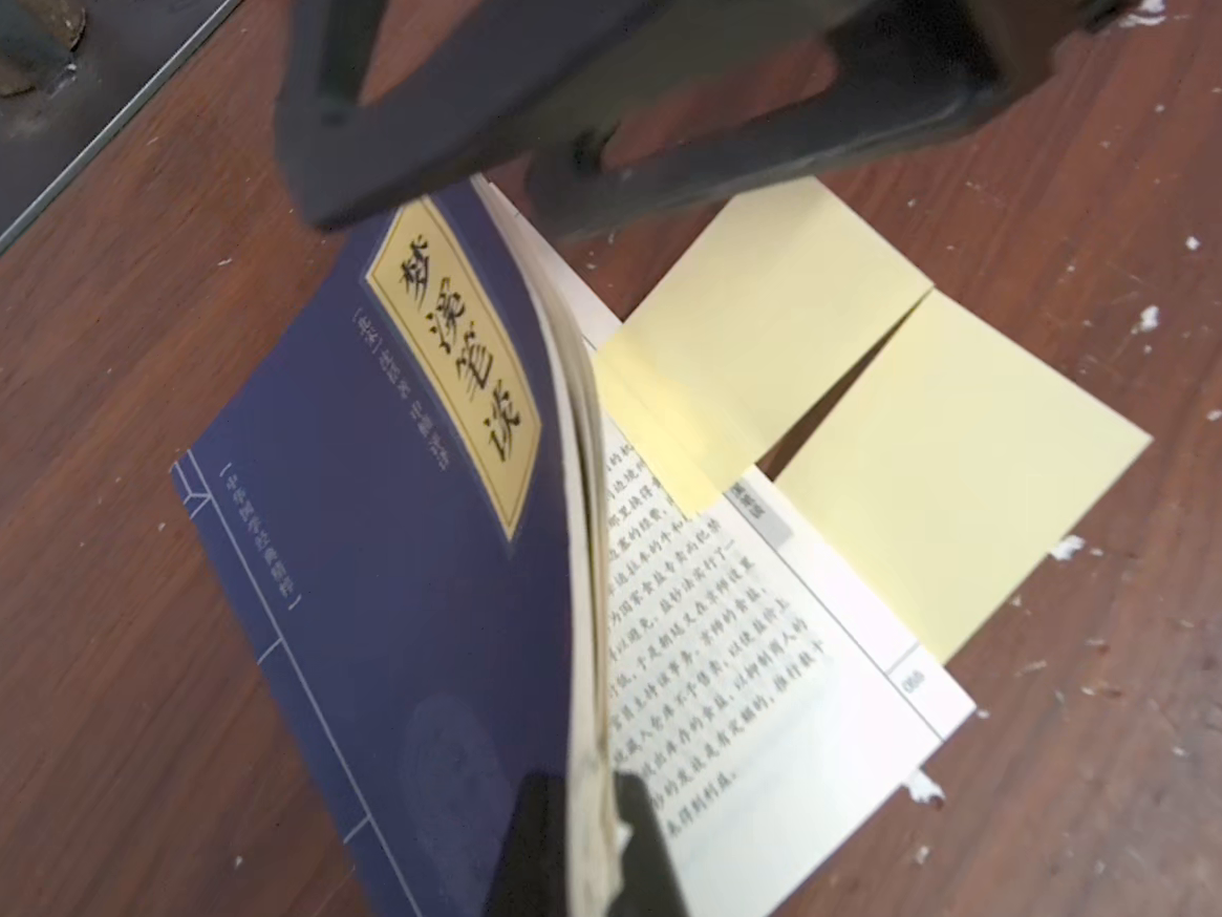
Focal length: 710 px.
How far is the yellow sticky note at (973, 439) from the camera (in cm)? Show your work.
Actual span ~ 6.6 cm
Opposite edges: (854, 569), (1044, 364)
Apparent span = sqrt((1044 - 854)**2 + (569 - 364)**2) = 280 px
Depth = focal length * actual span / apparent span = 710 * 6.6 / 280 = 16.7 cm
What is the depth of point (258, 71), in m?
0.27
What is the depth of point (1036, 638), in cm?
15.6
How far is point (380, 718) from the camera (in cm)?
18.1
